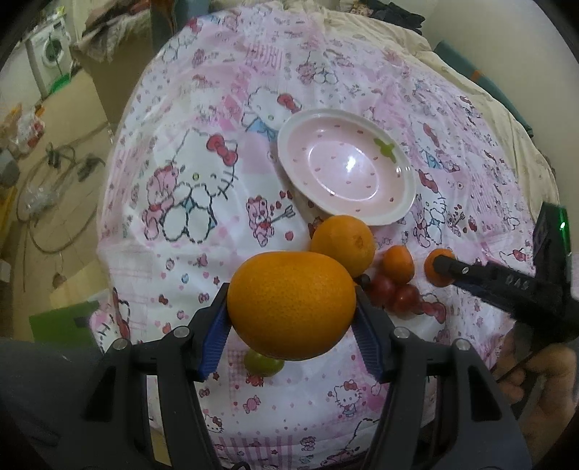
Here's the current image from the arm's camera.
Straight-line distance, the green fruit located at (262,363) to point (478,262), in metres? A rough figure will do. Use a full sentence.
Answer:
The distance of the green fruit located at (262,363) from point (478,262) is about 0.37 m.
Straight-line distance, point (449,282) to point (229,140), in metres? A rough figure will do. Use a full sentence.
Answer:
The distance of point (449,282) from point (229,140) is about 0.29 m.
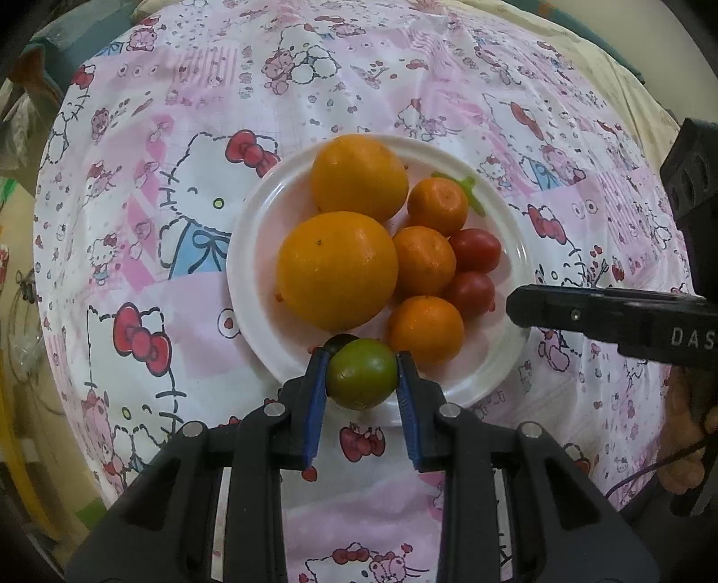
Straight-line distance, point (252,484) to point (366,459), in metres? A rough figure will do. Use a full sentence.
Answer:
The distance of point (252,484) from point (366,459) is about 0.11 m.
Straight-line distance, the white plate located at (260,251) to the green fruit located at (361,379), in metres? A rough figure will do. Use a full sentence.
Answer:
The distance of the white plate located at (260,251) from the green fruit located at (361,379) is about 0.10 m.
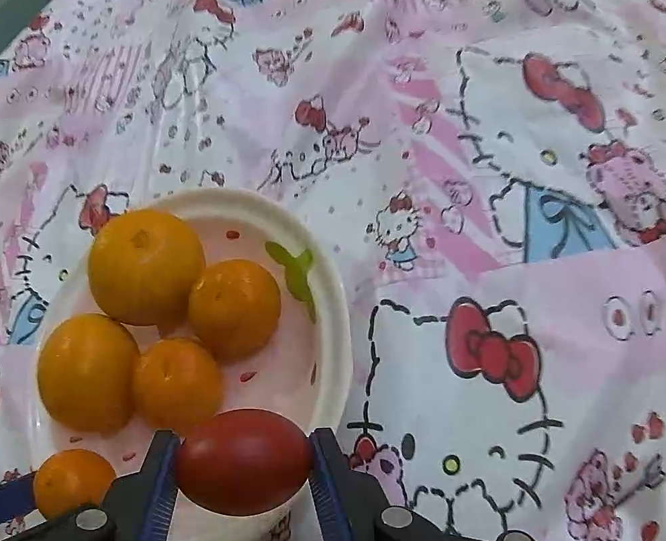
Straight-line distance, point (465,352) to the pink Hello Kitty cloth located at (563,159), in metres? A rough figure will do. Use a full sentence.
Answer:
The distance of point (465,352) from the pink Hello Kitty cloth located at (563,159) is about 0.11 m.
Straight-line distance, point (487,372) to point (411,439), in metres? A rough figure will do. Use a full sentence.
Answer:
The distance of point (487,372) from point (411,439) is about 0.04 m.
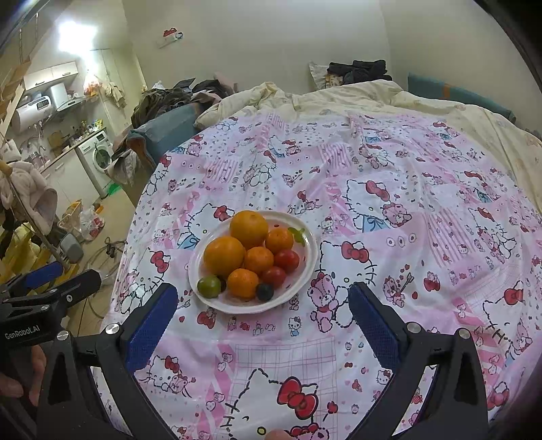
Straight-line distance, the dark berry located at (264,292) to the green tomato located at (209,286), in metres? A rough figure will do. Use a full sentence.
Answer:
The distance of the dark berry located at (264,292) from the green tomato located at (209,286) is about 0.07 m.
Straight-line distance, the pink cartoon-cat cloth located at (390,169) to point (91,146), in metres? A rough figure will do. Use a full sentence.
Answer:
The distance of the pink cartoon-cat cloth located at (390,169) from point (91,146) is about 2.96 m.
